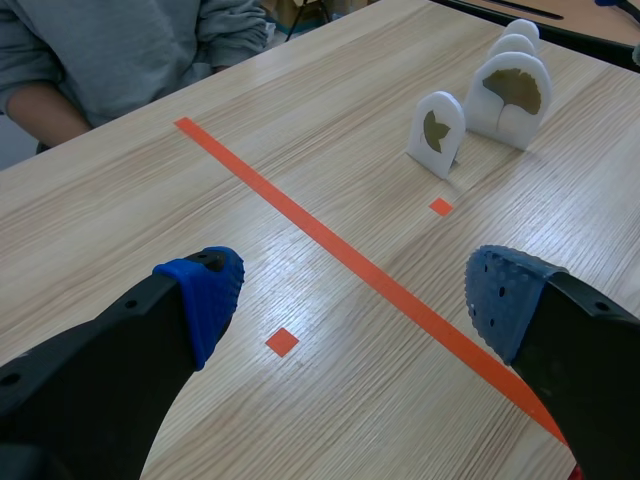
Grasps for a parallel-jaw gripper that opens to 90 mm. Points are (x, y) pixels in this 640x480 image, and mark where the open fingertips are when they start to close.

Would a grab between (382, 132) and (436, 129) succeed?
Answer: No

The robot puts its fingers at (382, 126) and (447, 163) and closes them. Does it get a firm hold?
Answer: No

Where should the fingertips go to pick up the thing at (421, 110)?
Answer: [[407, 105], [474, 138]]

